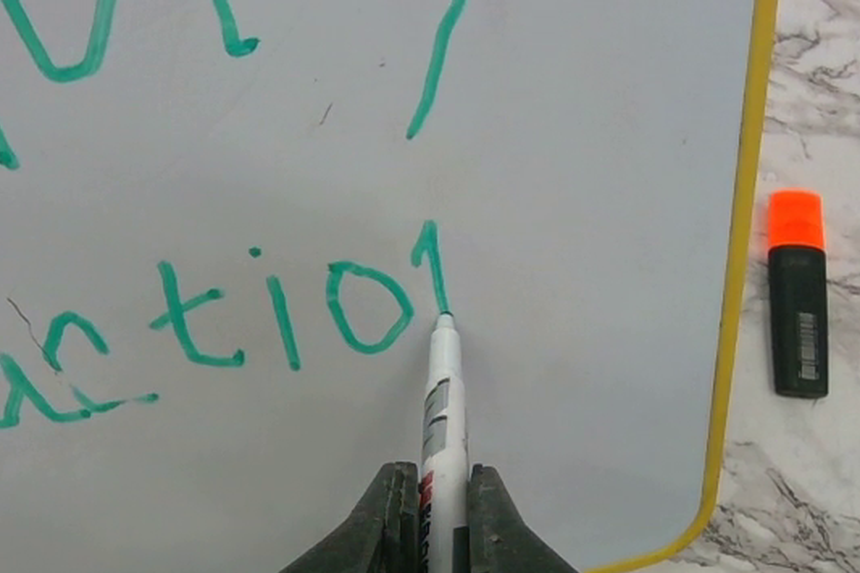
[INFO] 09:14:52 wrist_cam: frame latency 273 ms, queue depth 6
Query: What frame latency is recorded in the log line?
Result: 273 ms
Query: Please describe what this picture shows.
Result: A gripper holds a white marker against a whiteboard bearing green handwriting, while a black highlighter with an orange cap lies on a marble-patterned surface to the right.
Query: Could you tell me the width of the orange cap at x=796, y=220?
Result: 2.5 centimetres
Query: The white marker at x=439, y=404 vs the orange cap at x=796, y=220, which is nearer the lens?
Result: The white marker, by the look of it.
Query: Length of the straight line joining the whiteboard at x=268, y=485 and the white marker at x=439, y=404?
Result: I get 7.4 centimetres.
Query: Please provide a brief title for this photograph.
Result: Gripper Writing on a Whiteboard
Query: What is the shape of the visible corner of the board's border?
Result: Rounded
